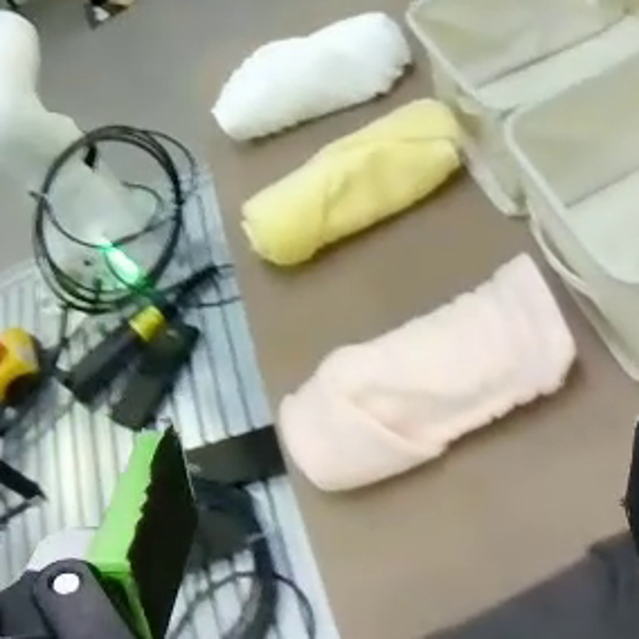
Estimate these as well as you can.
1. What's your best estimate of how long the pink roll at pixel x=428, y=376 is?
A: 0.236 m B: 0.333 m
A
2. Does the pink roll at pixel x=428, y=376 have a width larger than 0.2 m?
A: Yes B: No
B
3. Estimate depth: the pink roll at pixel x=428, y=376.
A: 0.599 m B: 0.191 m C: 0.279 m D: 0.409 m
A
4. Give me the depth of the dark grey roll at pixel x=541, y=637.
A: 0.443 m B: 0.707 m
A
